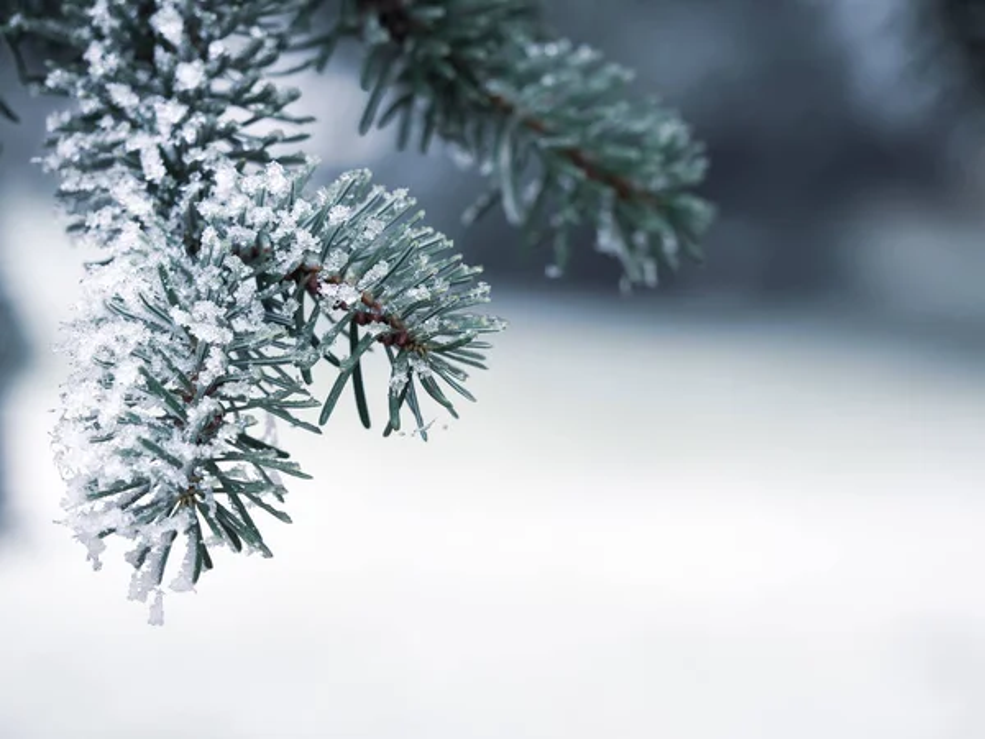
* **deeper of the frosted pine sprig at (173, 406) and pixel (138, 166):** pixel (138, 166)
* **spatial distance the frosted pine sprig at (173, 406) to pixel (156, 253) (cm):** 4
* **pixel (156, 253) range from camera (cm):** 36
* **pixel (81, 465) camera depth (cm):** 34
* **pixel (89, 496) distance from viewpoint (cm):** 34
